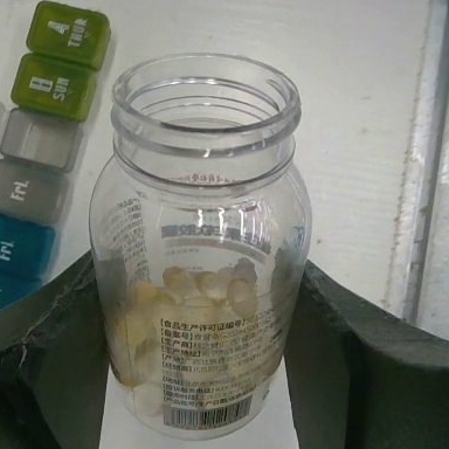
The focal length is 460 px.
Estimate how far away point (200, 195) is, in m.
0.079
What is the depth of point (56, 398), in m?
0.085
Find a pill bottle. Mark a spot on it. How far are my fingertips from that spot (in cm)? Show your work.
Where the fingertips would meet: at (199, 256), depth ≈ 14.9 cm
Pill bottle: at (200, 208), depth ≈ 8.1 cm
Forward = object depth - fingertip depth = 8.1 - 14.9 = -6.8 cm
Right of the fingertips ≈ 0.0 cm
Down from the fingertips ≈ -1.7 cm
Distance = √(forward² + right² + down²) = √((-6.8)² + 0.0² + (-1.7)²) = 7.0 cm
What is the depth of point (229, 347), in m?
0.099
